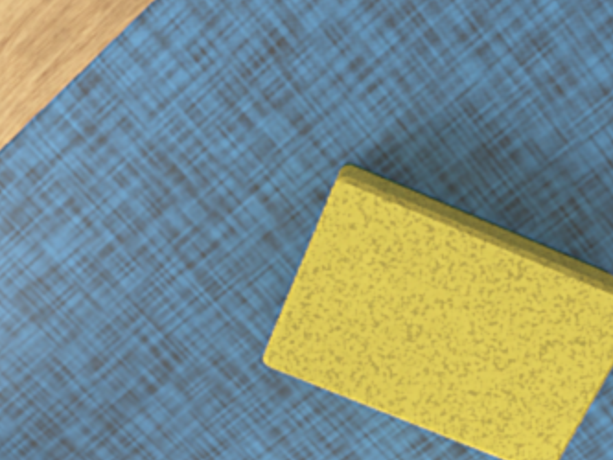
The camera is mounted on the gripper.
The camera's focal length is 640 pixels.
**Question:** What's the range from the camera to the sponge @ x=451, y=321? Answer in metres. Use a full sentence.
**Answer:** Along the camera's viewing axis, the sponge @ x=451, y=321 is 0.212 m out.

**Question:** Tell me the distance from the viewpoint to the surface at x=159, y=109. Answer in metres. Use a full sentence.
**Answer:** The estimated depth of the surface at x=159, y=109 from the camera is 0.242 m.

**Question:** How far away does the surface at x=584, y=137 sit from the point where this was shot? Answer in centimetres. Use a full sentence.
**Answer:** The depth of the surface at x=584, y=137 is 22.8 cm.

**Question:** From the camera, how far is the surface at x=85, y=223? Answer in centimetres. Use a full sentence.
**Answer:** Relative to the camera, the surface at x=85, y=223 sits at a depth of 25.6 cm.

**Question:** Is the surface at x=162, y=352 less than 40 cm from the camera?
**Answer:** yes

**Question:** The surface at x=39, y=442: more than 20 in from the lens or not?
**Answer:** no

